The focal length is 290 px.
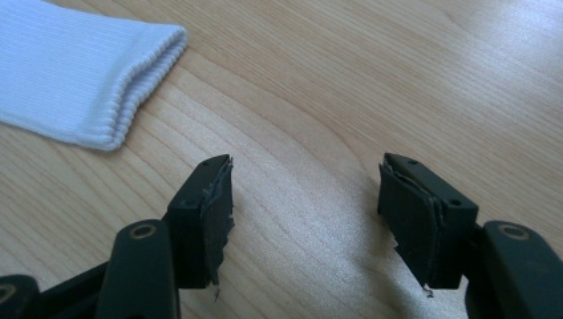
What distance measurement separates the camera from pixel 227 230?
10.2 centimetres

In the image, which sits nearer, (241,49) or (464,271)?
(464,271)

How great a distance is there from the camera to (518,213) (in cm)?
10.8

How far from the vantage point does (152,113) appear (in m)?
0.130

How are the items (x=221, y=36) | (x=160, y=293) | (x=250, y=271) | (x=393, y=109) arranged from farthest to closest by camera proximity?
(x=221, y=36) → (x=393, y=109) → (x=250, y=271) → (x=160, y=293)

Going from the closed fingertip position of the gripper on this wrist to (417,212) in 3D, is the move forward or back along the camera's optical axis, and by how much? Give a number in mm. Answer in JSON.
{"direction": "back", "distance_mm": 40}

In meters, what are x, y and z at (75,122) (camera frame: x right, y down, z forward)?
(-0.088, -0.016, 0.123)

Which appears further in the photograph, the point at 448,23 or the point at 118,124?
the point at 448,23

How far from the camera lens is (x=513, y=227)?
0.063 metres

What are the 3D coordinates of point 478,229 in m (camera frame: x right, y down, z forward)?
(0.045, 0.016, 0.066)

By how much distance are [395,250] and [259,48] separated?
11.1 centimetres

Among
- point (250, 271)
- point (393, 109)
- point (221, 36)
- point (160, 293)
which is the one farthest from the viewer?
point (221, 36)

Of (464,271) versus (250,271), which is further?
(250,271)

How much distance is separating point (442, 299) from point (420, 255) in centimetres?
3.7

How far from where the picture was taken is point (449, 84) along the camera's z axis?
0.440ft

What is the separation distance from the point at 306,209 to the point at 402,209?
1.57 inches

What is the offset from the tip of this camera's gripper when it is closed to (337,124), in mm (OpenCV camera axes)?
(16, -24, 14)

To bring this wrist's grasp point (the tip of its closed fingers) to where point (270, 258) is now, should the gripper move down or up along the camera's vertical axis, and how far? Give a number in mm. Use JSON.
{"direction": "down", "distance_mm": 27}

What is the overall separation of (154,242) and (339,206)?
0.070m

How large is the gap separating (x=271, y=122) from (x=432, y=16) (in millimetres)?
108

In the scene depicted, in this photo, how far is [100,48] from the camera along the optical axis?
0.140 meters

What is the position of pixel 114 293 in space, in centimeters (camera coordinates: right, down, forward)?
(-2.8, 2.2, 4.8)

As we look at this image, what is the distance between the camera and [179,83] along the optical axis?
0.451 ft

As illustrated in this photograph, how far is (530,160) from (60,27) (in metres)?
0.229

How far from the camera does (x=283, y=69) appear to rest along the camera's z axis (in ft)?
0.458

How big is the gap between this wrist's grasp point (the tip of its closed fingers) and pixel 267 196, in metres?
0.015

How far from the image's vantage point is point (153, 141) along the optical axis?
0.124 meters
